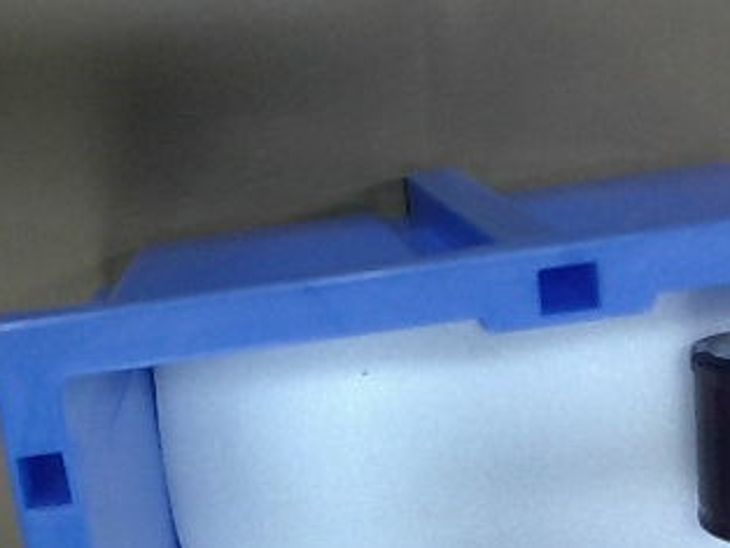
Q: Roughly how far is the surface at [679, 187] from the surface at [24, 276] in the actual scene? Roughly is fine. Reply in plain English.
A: That's roughly 19 centimetres.
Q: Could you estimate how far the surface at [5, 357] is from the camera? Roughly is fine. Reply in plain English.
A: It's roughly 18 centimetres from the lens.
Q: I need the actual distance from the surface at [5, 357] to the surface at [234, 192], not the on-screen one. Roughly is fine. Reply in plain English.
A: Approximately 15 centimetres.
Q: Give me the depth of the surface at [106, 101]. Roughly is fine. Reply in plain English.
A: About 31 centimetres from the camera.
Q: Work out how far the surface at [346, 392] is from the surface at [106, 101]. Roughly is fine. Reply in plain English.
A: Roughly 11 centimetres.
